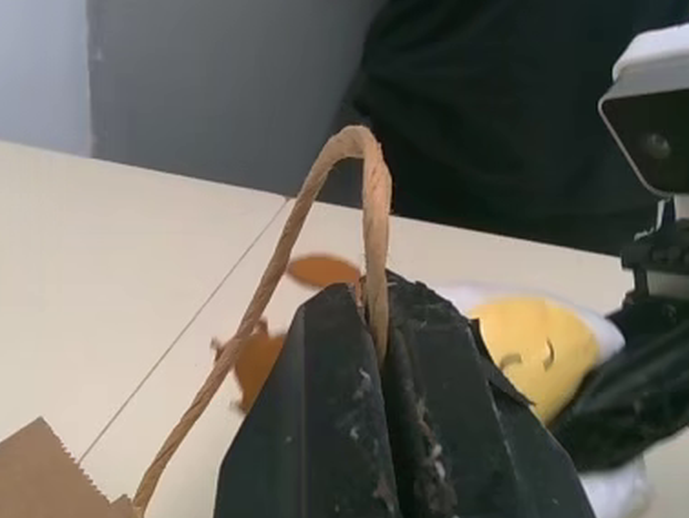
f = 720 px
the spot at pixel column 416, row 99 depth estimate ... 85.7 centimeters
Euclidean the spot at pixel column 576, row 511–the spot at pixel column 480, row 407 ... 1.2 centimeters
depth at the spot at pixel column 576, row 511 ... 6.2 centimeters
lens-to-spot at pixel column 330, row 394 distance ... 6.7 centimeters
camera depth of the spot at pixel column 576, row 400 ... 16.4 centimeters
